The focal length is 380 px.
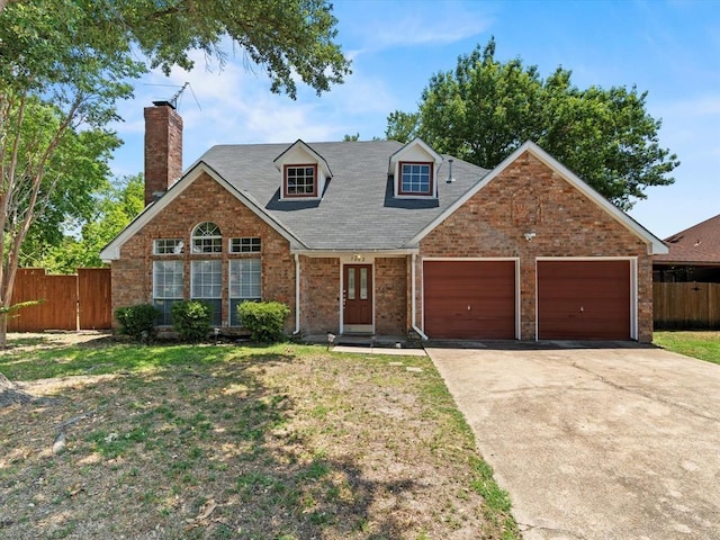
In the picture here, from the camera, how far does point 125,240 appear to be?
460 inches

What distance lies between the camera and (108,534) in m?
2.82

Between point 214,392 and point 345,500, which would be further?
point 214,392

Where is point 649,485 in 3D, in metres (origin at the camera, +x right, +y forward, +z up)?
(2.79, 3.63, -2.07)

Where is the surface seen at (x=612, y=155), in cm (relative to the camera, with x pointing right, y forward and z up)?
(1509, 2252, 682)

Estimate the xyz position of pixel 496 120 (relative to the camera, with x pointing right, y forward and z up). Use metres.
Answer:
(8.27, 22.80, 9.02)

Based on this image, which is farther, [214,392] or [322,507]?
[214,392]

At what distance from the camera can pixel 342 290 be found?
41.4 ft

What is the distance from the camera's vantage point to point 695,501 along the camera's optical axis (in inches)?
133

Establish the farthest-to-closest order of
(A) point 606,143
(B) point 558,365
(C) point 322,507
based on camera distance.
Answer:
1. (A) point 606,143
2. (B) point 558,365
3. (C) point 322,507

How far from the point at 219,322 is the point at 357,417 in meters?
7.63

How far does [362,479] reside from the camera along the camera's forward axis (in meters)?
3.63

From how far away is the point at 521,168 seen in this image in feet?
37.3

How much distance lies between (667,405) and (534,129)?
2104cm

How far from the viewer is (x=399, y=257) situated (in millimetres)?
12281

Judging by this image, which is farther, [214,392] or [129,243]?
[129,243]

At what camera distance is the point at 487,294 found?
1170 cm

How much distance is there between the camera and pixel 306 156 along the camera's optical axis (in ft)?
44.8

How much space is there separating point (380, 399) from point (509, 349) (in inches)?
221

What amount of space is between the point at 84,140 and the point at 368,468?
13887 millimetres

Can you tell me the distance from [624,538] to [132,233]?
42.9 ft

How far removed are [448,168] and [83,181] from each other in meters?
16.6

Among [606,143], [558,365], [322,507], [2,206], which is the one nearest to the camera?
[322,507]
